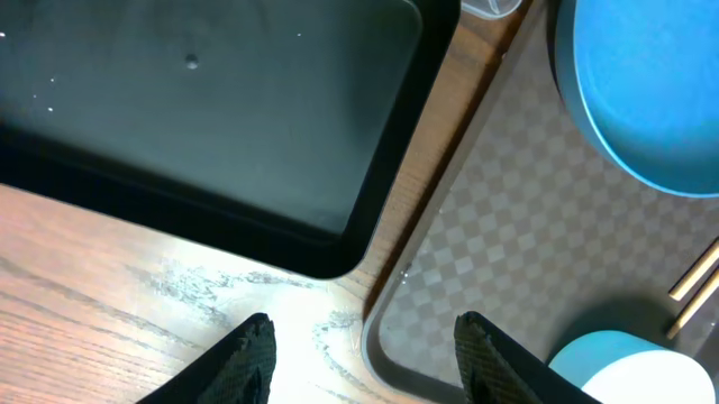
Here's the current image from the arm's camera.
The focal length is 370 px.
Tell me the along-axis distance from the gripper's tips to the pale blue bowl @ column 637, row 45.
7.8 in.

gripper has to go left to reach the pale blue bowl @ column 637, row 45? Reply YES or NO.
NO.

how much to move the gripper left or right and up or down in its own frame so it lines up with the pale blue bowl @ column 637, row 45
7.4 in to the right, then 2.4 in up.

